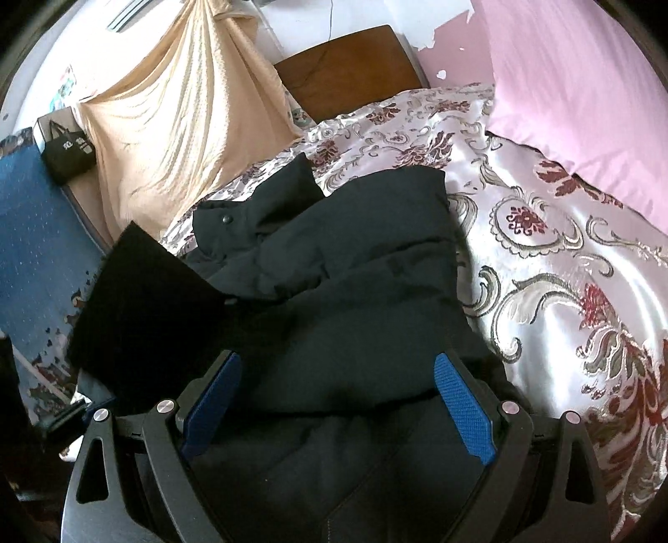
What's the distance to the headboard from the camera position? Reply in plain English. Not visible? Then just say n/a.

The distance between the camera and the headboard comes out to 41.1 inches.

Does this frame include the jacket?

yes

